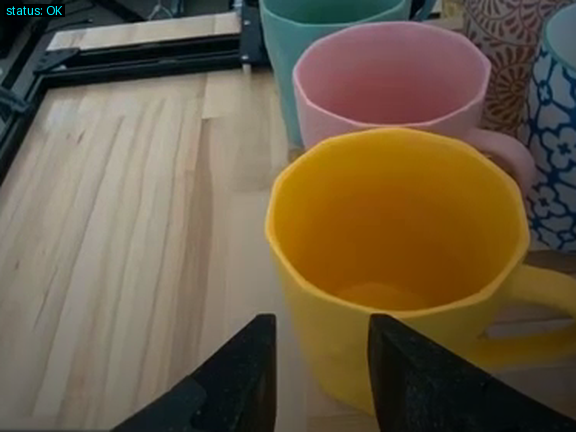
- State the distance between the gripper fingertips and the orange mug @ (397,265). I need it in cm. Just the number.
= 14
